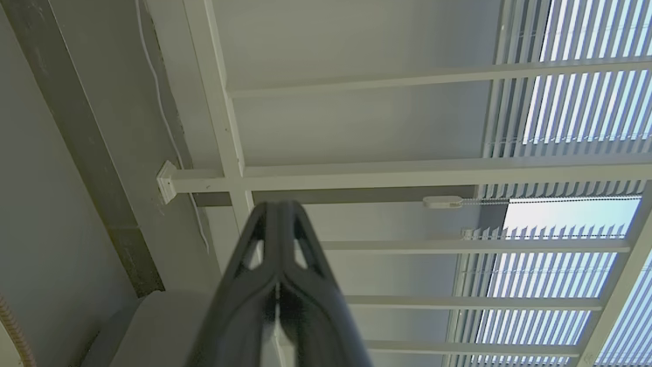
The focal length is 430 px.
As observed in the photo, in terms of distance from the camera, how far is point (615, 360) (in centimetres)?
137.0

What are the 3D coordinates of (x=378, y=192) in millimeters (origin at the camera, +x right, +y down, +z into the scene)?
(128, 23, 1099)

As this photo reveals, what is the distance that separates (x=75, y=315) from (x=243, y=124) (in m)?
0.584

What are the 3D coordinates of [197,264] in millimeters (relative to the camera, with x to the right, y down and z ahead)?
(-328, 208, 1060)

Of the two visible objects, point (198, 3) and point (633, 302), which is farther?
point (633, 302)

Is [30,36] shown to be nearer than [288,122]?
Yes

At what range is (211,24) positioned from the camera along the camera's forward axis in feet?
2.277

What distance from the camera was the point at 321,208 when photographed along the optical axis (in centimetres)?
113.9

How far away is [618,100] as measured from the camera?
34.89 inches

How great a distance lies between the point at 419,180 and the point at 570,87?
0.332m

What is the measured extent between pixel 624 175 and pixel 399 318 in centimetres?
68.2

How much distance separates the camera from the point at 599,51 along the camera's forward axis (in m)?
0.834

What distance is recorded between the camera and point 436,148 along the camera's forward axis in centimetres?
109.3

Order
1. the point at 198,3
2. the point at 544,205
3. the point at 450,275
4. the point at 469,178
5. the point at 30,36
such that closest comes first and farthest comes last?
the point at 30,36, the point at 198,3, the point at 469,178, the point at 544,205, the point at 450,275

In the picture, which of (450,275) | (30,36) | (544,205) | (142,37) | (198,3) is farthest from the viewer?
(450,275)

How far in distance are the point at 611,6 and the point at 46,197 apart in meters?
0.992

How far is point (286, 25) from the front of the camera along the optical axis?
3.022 feet

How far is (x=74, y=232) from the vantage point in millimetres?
672

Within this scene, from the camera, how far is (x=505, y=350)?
1.246m

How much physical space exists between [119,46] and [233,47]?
0.286 metres

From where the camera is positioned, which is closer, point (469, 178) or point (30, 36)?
point (30, 36)

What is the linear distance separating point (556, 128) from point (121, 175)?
841 millimetres

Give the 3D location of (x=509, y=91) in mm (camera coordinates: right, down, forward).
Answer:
(350, -178, 884)
